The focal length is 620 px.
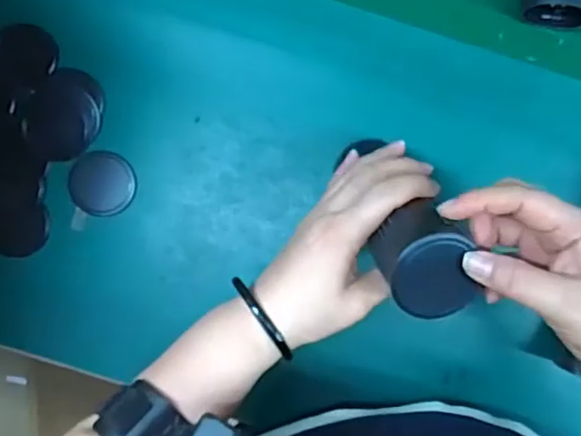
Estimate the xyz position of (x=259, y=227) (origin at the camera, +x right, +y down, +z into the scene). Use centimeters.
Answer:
(-2.4, 0.8, 50.4)

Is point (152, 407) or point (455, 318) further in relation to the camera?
point (455, 318)

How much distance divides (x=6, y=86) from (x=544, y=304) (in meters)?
0.432

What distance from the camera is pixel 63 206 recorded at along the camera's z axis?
1.696 feet

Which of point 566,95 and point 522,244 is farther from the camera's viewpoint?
point 566,95

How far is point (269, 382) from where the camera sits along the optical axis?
1.658ft

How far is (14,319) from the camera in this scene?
1.712ft

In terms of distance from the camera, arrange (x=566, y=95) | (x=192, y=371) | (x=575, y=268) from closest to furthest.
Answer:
(x=575, y=268), (x=192, y=371), (x=566, y=95)

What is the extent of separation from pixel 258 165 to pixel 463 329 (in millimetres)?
214

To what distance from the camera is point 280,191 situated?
50.8 cm

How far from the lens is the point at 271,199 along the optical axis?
1.665 feet

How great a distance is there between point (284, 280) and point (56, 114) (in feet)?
0.843

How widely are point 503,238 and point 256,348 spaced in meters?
0.162

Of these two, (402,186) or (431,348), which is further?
(431,348)

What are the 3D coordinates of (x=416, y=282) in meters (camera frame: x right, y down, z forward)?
(0.069, 0.035, 0.336)

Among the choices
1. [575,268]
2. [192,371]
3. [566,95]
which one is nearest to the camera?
[575,268]

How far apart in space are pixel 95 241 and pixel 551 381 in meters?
0.381

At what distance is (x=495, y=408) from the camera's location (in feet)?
1.591

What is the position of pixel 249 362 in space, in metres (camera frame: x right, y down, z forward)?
(-0.023, 0.084, 0.364)

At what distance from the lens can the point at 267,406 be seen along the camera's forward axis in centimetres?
50.7

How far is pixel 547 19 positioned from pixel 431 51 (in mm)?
95

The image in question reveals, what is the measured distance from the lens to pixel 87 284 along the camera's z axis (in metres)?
0.522

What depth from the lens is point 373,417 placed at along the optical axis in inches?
17.75
